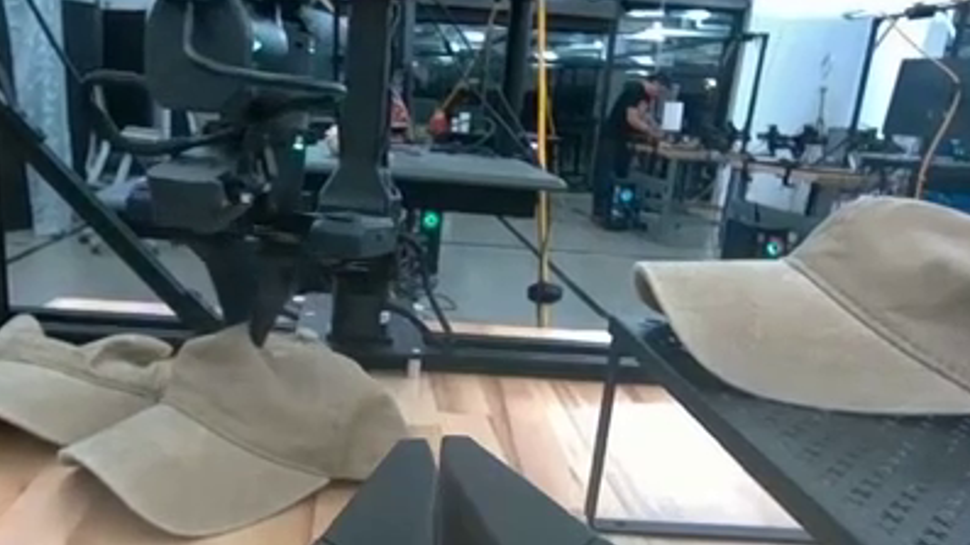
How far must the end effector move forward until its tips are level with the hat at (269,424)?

386 millimetres.

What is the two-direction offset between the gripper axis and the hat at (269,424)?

Left by 80 millimetres, down by 191 millimetres.

